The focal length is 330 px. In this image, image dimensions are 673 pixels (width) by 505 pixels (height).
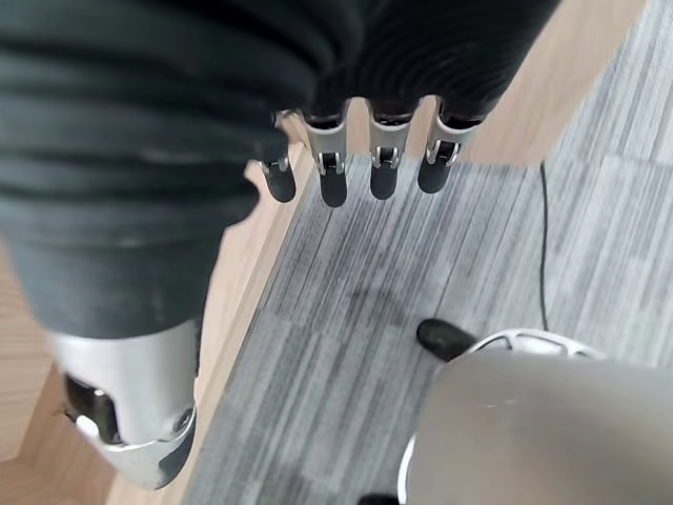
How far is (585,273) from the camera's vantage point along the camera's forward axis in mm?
550

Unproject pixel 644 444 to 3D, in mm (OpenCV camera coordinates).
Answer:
(90, 49, 90)

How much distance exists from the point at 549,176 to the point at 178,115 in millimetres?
695

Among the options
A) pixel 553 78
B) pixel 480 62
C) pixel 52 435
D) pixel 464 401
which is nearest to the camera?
pixel 480 62

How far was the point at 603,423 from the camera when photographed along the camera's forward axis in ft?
0.332

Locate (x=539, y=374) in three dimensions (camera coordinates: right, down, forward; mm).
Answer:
(91, 43, 137)

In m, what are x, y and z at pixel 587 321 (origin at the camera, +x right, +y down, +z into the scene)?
(0.435, 0.085, 0.540)

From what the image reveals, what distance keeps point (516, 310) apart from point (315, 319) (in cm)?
35.4

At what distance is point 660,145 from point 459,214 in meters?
0.344

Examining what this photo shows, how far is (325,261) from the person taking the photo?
2.147 ft

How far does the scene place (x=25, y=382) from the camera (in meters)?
0.605

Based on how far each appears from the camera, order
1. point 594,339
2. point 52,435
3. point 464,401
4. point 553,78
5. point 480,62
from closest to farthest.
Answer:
point 480,62 → point 464,401 → point 553,78 → point 594,339 → point 52,435

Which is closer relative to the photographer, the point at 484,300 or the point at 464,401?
the point at 464,401

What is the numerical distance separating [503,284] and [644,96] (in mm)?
410

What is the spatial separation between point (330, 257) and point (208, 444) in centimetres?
44.3

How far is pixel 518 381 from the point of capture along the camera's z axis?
0.458 feet

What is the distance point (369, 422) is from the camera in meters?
0.596

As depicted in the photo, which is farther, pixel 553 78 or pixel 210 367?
pixel 210 367

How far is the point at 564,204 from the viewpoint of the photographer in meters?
0.571

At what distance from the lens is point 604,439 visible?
0.318 ft

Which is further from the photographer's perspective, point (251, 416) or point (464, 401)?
point (251, 416)

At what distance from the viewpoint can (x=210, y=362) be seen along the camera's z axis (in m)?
0.617

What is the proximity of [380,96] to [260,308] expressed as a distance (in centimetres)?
61.8
